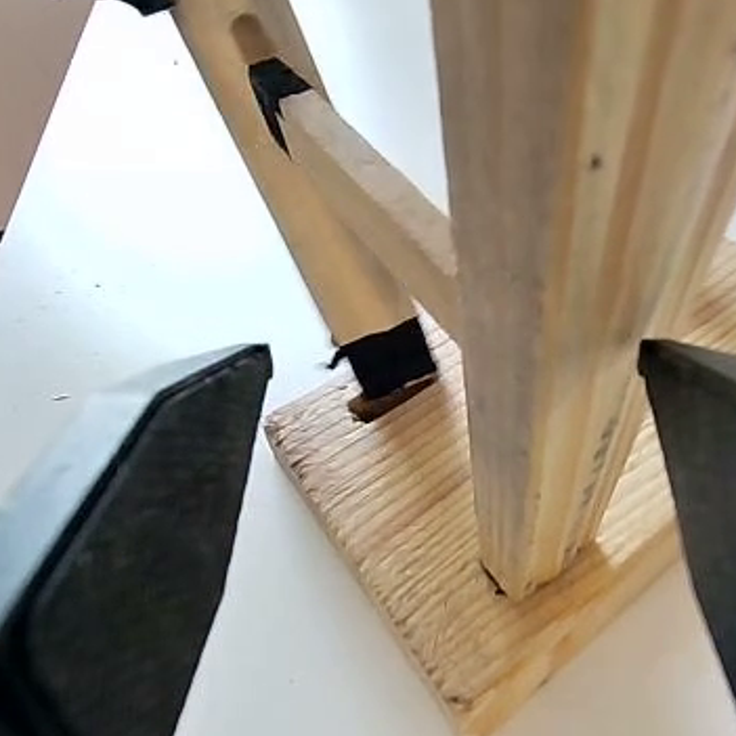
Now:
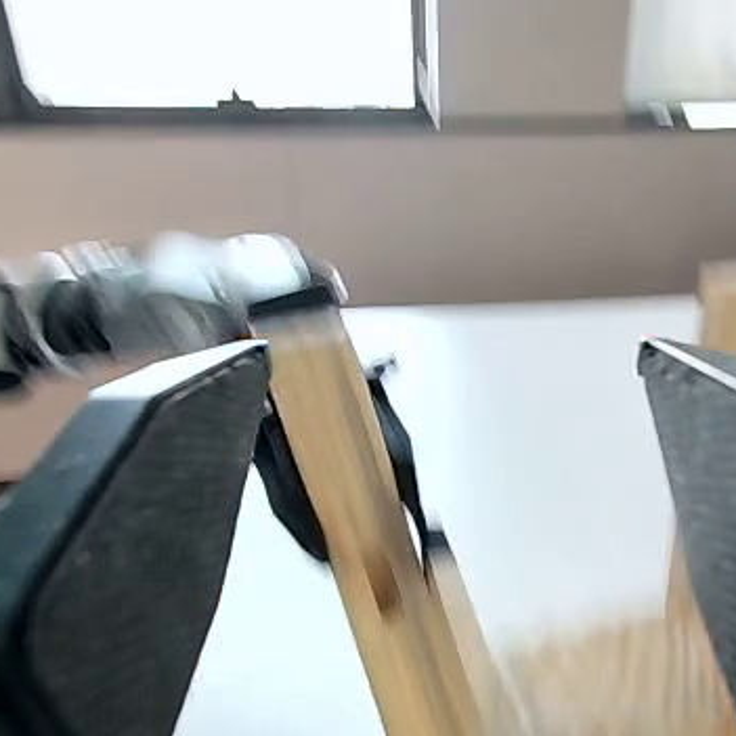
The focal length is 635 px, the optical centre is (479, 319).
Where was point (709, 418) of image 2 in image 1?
on the gripper
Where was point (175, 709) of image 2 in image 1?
on the gripper
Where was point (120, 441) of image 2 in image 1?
on the gripper
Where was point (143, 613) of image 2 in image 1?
on the gripper
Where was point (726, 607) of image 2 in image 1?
on the gripper
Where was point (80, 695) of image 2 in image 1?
on the gripper
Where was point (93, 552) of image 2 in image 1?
on the gripper
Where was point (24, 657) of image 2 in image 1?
on the gripper
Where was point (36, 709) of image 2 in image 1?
on the gripper
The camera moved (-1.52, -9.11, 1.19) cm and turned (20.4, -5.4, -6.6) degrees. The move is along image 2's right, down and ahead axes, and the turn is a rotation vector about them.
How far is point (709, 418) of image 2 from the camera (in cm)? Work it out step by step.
Match in image 1: it moves with the camera, so can't triangulate
Depth: about 7.8 cm
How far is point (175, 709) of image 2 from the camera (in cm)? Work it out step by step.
Match in image 1: it moves with the camera, so can't triangulate
Depth: about 7.3 cm
